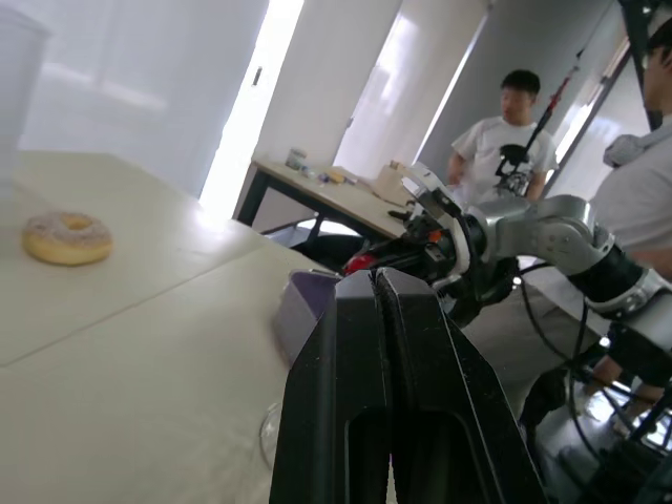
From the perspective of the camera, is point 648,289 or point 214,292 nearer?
point 648,289

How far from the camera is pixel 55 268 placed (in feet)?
1.39

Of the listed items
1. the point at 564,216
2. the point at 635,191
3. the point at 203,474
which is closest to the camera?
the point at 203,474

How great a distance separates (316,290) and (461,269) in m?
0.20

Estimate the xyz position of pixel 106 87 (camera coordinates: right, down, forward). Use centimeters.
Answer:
(-50.8, -36.3, 90.0)

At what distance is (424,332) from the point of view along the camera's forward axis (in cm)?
6.7

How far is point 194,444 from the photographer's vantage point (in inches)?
11.96

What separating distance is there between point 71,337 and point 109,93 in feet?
2.50

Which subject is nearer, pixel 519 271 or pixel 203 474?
pixel 203 474

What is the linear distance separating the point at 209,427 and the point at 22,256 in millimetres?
275

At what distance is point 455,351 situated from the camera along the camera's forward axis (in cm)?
6.5

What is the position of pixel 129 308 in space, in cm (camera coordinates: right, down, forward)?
(-21.2, 5.7, 41.9)

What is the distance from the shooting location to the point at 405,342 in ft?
0.21

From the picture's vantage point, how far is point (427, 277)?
0.38 m

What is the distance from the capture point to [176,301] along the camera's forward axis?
465mm

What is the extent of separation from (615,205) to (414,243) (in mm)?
866

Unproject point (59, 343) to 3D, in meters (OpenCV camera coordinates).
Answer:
(-0.229, 0.075, 0.337)

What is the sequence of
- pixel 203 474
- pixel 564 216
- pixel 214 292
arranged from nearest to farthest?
pixel 203 474 < pixel 564 216 < pixel 214 292

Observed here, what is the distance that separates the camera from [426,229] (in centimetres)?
39.3

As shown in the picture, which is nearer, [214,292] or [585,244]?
[585,244]

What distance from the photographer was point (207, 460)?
29.6 centimetres

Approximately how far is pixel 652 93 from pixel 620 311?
2.778 feet

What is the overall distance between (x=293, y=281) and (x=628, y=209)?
908 mm
